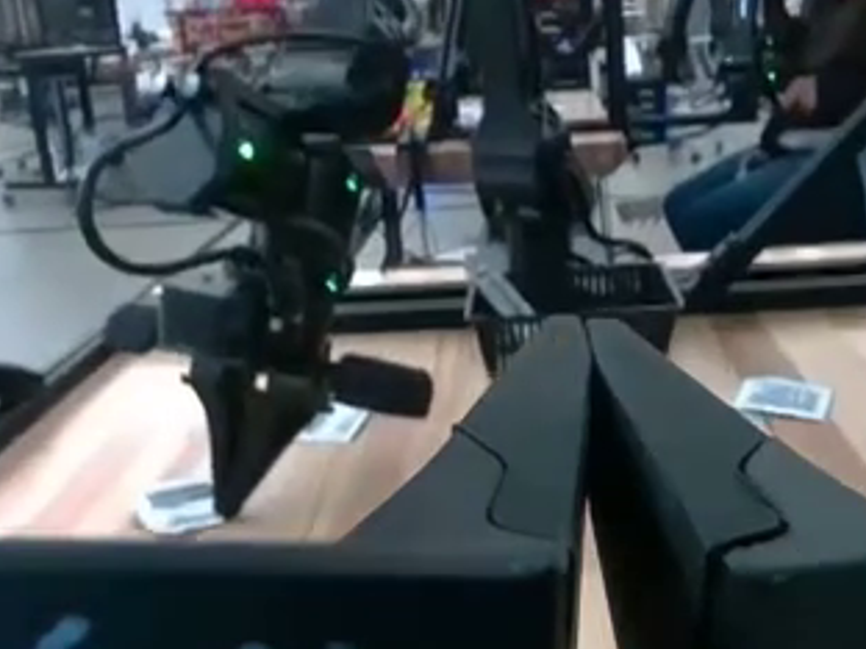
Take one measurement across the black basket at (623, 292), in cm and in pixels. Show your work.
True size ≈ 15.1 cm
Edge pixels: (477, 328), (677, 299)
Size in the image = √((677 − 477)² + (328 − 299)²) = 202 px
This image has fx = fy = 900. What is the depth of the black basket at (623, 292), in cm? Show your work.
Distance = focal length × true size ÷ size in the image = 900 × 15.1 ÷ 202 = 67.3 cm
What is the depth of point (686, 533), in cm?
6.5
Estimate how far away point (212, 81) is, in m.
0.44
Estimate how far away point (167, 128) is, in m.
0.45
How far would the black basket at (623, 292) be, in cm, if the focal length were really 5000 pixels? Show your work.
Distance = focal length × true size ÷ size in the image = 5000 × 15.1 ÷ 202 = 373.8 cm
